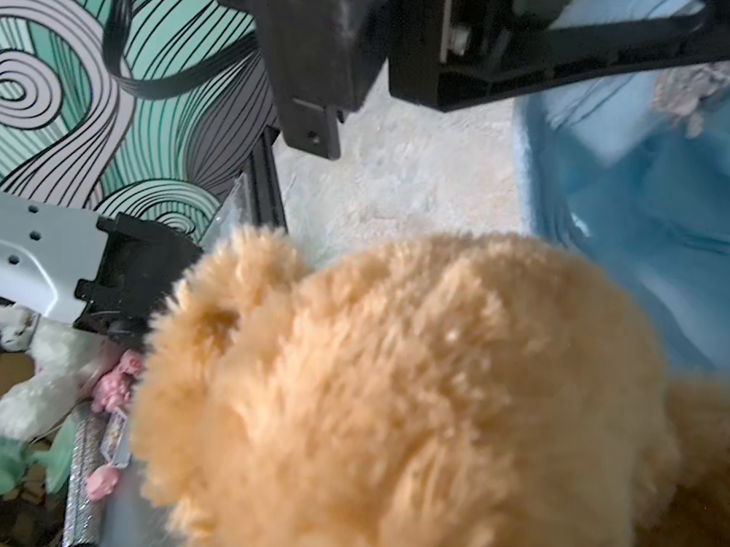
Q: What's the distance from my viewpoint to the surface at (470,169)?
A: Roughly 31.5 centimeters
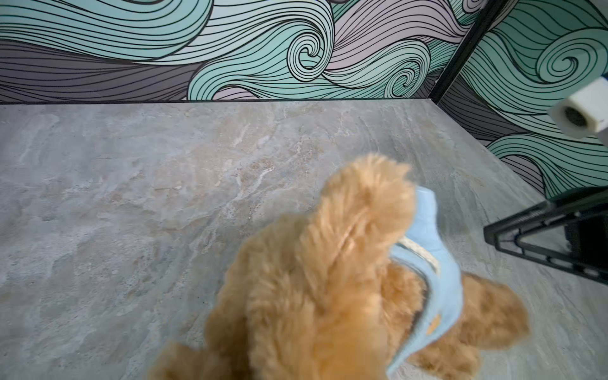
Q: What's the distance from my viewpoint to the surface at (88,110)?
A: Roughly 37.1 centimeters
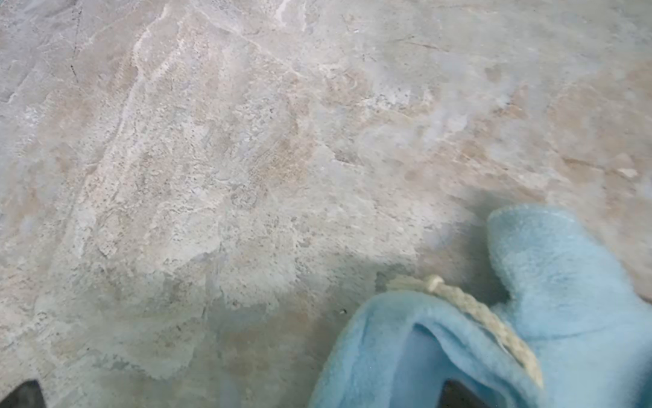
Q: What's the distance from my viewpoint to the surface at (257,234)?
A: Roughly 18.9 centimeters
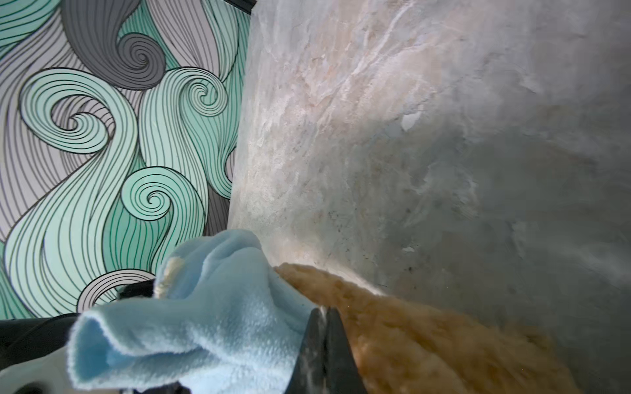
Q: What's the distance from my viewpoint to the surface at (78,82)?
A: Roughly 48.6 centimeters
